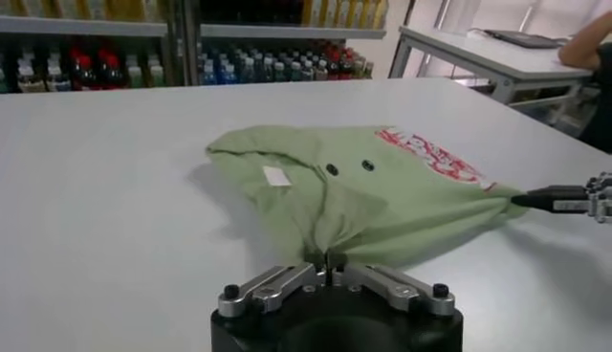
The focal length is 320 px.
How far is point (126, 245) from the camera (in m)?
0.25
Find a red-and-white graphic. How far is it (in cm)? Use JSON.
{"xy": [441, 161], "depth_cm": 39.9}
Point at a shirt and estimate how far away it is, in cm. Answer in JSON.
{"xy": [403, 212], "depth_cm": 30.5}
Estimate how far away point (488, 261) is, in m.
0.30
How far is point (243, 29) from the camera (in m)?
1.15
